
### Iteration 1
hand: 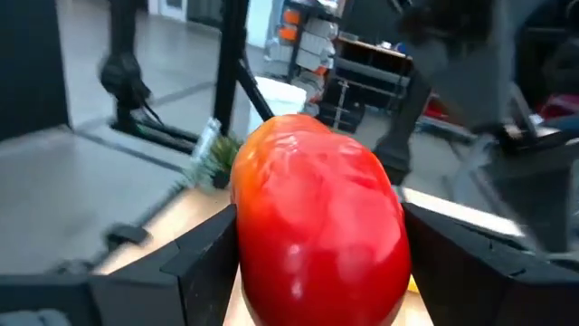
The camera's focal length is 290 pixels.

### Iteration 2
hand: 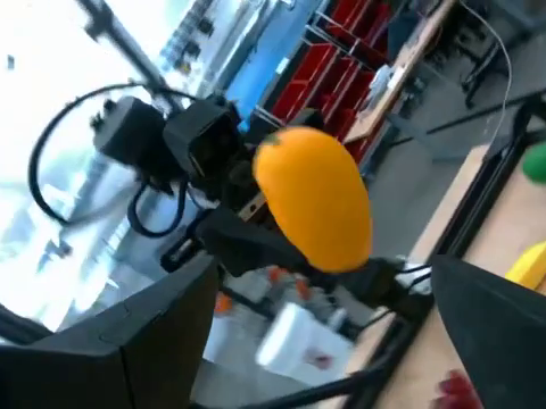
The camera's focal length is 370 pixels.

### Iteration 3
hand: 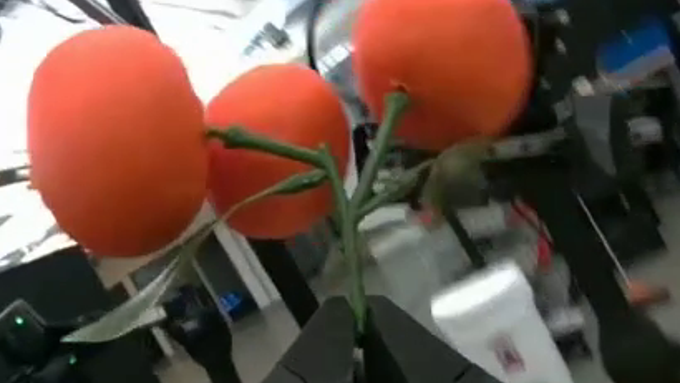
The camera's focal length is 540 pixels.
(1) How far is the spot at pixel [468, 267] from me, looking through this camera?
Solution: 2820 mm.
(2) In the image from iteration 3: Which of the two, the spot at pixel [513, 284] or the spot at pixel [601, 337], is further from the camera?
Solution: The spot at pixel [513, 284].
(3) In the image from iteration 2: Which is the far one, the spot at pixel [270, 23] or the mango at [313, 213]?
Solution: The spot at pixel [270, 23].
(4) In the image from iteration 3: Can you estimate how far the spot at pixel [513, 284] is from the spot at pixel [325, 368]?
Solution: 2431 mm.
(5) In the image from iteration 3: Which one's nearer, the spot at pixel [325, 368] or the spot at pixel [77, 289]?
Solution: The spot at pixel [325, 368].
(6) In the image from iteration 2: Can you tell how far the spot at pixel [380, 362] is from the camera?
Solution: 651 mm.
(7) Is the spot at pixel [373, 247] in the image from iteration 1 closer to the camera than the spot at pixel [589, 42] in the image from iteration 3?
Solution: Yes.
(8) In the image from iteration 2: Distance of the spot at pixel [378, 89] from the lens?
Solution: 2726 mm.
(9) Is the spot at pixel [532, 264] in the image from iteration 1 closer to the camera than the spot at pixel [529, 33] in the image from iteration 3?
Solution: Yes.
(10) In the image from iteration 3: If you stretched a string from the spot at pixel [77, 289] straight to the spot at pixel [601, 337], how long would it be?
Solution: 2103 mm.
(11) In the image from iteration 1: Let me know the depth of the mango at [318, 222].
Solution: 73 mm.
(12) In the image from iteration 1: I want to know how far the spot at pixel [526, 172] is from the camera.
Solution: 167 mm.
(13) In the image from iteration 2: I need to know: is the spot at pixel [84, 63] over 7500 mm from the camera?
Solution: No.
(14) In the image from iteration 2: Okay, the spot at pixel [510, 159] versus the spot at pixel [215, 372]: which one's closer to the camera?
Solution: The spot at pixel [510, 159].
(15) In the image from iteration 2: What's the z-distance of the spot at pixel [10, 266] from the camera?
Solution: 3770 mm.
